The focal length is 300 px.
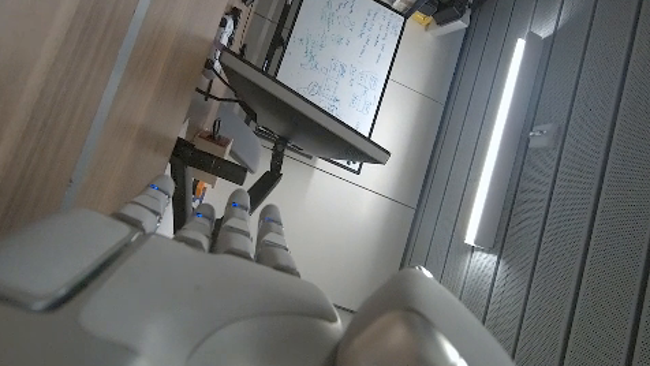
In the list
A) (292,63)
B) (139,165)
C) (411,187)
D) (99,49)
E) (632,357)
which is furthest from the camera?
(411,187)

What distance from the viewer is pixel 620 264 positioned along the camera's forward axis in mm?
1253

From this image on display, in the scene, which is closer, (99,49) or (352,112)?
(99,49)

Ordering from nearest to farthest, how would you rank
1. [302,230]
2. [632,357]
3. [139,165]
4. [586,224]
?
[139,165] → [632,357] → [586,224] → [302,230]

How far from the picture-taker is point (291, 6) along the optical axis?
6.795ft

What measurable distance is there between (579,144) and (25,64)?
1.945 metres

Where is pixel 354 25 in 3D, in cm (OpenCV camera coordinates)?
(19.8, -103.8, 217.1)

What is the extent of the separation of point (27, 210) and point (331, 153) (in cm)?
58.0

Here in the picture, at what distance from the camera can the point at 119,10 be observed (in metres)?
0.210

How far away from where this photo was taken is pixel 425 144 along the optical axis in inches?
100.83

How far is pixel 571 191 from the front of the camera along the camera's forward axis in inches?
59.26

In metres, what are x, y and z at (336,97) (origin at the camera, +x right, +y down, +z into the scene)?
(0.070, -0.547, 2.103)

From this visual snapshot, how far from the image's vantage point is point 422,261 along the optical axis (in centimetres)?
224.4

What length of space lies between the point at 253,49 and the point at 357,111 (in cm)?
83.2

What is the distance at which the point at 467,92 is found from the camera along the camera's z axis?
243.7 cm

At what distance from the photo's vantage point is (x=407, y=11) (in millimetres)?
2357

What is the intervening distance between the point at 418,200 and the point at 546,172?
0.969 meters

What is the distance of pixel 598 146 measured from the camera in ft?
4.807

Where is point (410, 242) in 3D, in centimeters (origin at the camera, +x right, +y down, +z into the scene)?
(65.4, 42.8, 244.3)

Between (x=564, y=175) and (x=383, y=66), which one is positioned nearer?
(x=564, y=175)

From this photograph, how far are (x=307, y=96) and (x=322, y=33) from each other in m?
0.430

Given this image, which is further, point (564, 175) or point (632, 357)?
point (564, 175)

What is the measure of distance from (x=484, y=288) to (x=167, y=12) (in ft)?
6.187
